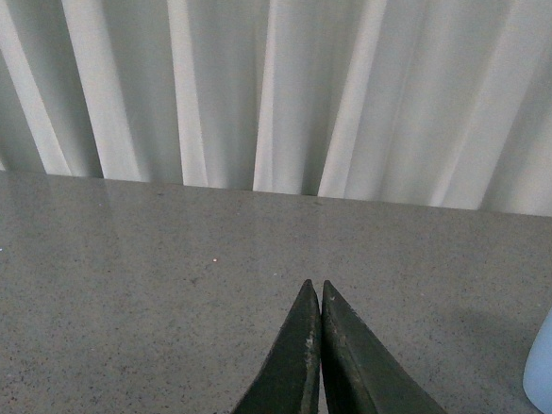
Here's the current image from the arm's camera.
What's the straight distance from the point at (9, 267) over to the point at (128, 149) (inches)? Around 10.6 in, point to point.
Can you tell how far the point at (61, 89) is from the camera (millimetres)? 650 mm or so.
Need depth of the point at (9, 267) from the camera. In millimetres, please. Approximately 502 mm.
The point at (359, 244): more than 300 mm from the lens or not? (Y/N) Y
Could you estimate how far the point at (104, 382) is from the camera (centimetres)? I'd say 35.6 cm.
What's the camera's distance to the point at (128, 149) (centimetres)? I'd say 67.3 cm.
